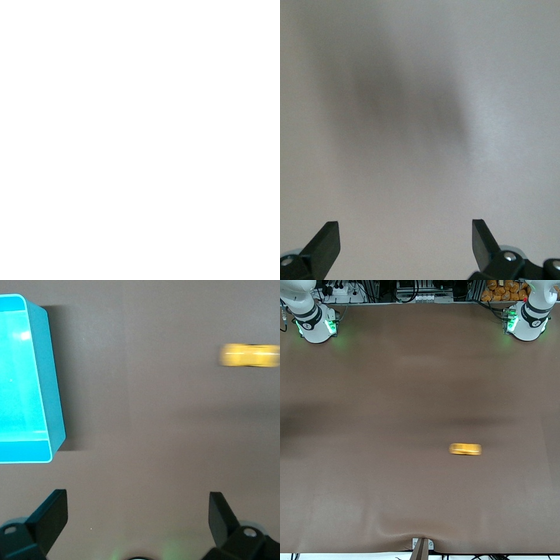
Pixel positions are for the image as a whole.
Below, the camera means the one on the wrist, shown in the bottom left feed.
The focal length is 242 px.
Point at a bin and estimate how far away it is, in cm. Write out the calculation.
Location: (40, 386)
Edge pixels: (4, 294), (9, 463)
Size in pixels = √((9 - 4)² + (463 - 294)²) = 169 px
Actual size ≈ 32.9 cm
Depth = focal length · actual size / size in pixels = 242 · 32.9 / 169 = 47.1 cm
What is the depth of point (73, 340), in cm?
52.4
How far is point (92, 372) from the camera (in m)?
0.543
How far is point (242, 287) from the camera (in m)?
0.484
